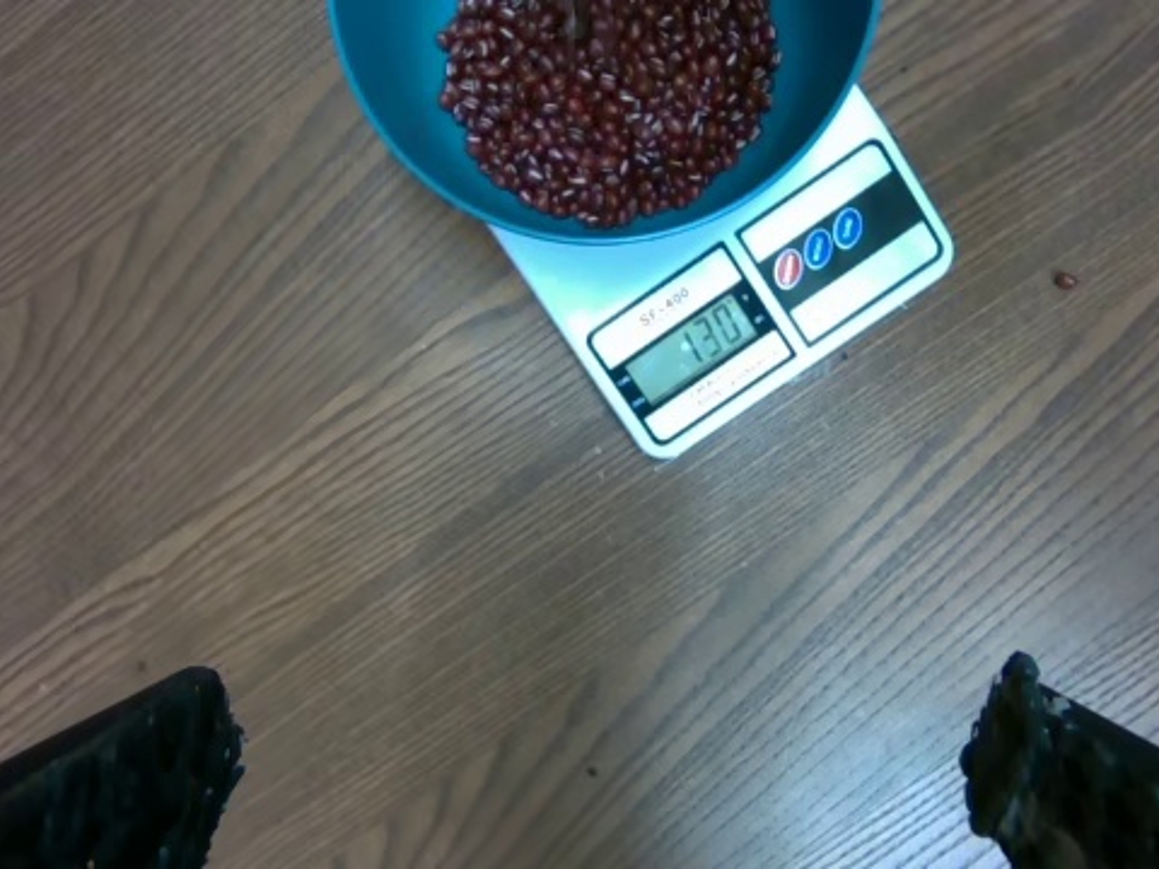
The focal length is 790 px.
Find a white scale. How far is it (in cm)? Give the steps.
Pixel: (699, 315)
Opposite edges: (575, 350), (892, 138)
Span in the image = sqrt((892 - 575)^2 + (350 - 138)^2) = 381 px
Real span ≈ 15.3 cm
Distance = focal length * real span / span in the image = 790 * 15.3 / 381 = 31.7 cm
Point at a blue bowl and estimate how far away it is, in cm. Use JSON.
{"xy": [387, 76], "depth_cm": 26.1}
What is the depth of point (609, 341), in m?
0.320
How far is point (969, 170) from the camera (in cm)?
33.2
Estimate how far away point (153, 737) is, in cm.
8.1
